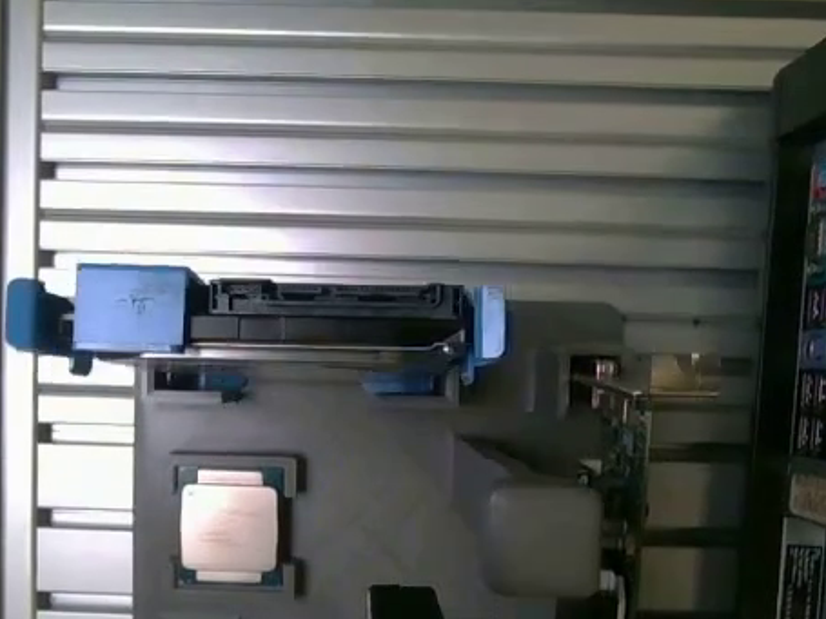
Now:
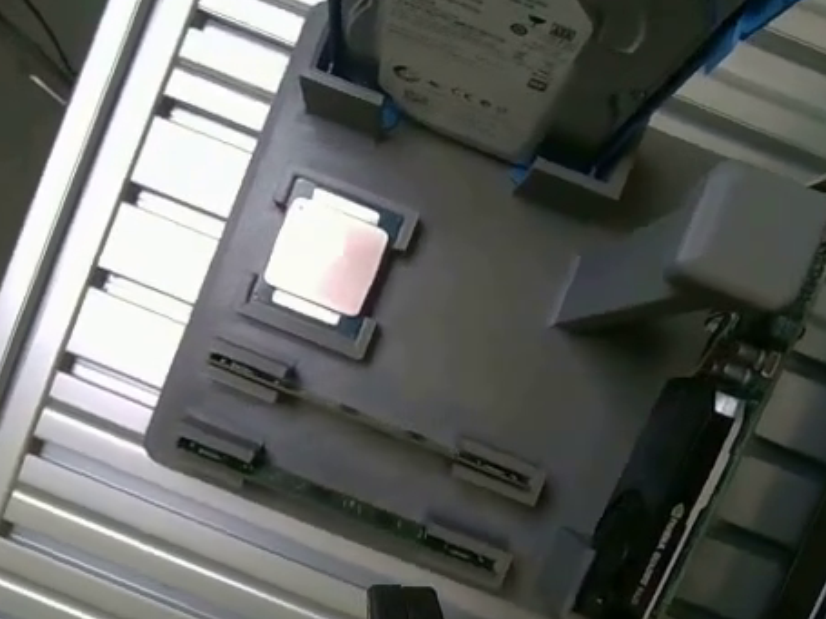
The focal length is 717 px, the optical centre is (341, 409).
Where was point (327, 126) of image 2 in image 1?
[188, 405]
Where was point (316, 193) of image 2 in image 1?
[200, 475]
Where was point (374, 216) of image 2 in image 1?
[258, 477]
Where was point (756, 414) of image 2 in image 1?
[634, 591]
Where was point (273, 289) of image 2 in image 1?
[194, 571]
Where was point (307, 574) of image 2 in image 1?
out of view
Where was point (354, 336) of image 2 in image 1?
[280, 583]
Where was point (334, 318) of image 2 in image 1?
[257, 577]
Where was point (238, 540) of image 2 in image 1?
out of view
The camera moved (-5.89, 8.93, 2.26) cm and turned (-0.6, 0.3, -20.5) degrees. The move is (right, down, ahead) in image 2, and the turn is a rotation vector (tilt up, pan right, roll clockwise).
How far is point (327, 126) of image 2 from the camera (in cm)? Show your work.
In image 1: (188, 405)
Lens distortion: small
Corrected for the turn = (188, 405) rotated by (0.6, -0.3, 20.5) degrees = (197, 344)
Parallax in y = 344 - 126 = 218 px
Pixels from centre = 344 - 409 = -65 px
Depth = (focal length * move down - pixels from centre * move ahead) / parallax = (717 * 8.93 - (-65) * 2.26) / 218 = (6402.81 - (-146.9)) / 218 = 6549.71 / 218 = 30.0 cm
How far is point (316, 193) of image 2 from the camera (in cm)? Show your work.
In image 1: (200, 475)
Lens distortion: small
Corrected for the turn = (200, 475) rotated by (0.6, -0.3, 20.5) degrees = (183, 413)
Parallax in y = 413 - 193 = 220 px
Pixels from centre = 413 - 409 = 4 px
Depth = (focal length * move down - pixels from centre * move ahead) / parallax = (717 * 8.93 - 4 * 2.26) / 220 = (6402.81 - 9.04) / 220 = 6393.77 / 220 = 29.1 cm
